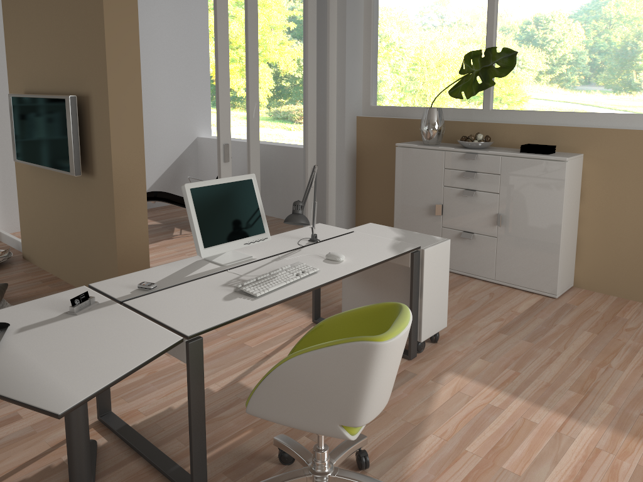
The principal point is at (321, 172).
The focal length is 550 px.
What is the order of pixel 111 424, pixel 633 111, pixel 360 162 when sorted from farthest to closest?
pixel 360 162 → pixel 633 111 → pixel 111 424

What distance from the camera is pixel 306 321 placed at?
3840 mm

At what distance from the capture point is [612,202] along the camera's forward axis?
4.25m

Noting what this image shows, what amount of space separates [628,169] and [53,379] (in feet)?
13.2

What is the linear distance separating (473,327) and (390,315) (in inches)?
74.0

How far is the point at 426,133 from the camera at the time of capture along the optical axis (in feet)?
16.0

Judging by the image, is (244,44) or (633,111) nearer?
(633,111)

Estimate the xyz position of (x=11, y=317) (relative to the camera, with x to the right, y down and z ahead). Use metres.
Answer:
(-1.24, 0.58, 2.21)

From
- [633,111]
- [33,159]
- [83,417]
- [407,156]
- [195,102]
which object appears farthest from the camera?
[195,102]

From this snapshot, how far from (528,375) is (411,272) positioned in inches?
34.1

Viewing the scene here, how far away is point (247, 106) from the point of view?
15.8 ft

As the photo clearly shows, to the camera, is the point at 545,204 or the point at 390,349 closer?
the point at 390,349

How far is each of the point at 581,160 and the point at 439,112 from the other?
3.99 feet

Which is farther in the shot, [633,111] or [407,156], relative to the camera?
[407,156]

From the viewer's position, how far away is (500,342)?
3528 millimetres

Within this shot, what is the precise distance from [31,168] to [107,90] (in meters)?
1.60

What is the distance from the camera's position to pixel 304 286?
2.56 m

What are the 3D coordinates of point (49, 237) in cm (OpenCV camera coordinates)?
(-232, 55, 471)

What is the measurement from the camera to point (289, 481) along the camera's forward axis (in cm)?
207

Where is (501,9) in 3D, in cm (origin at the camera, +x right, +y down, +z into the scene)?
(155, -141, 477)

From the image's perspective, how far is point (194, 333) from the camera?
2.07 meters

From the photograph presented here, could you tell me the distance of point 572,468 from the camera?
236 cm

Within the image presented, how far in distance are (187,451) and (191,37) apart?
6.06 metres
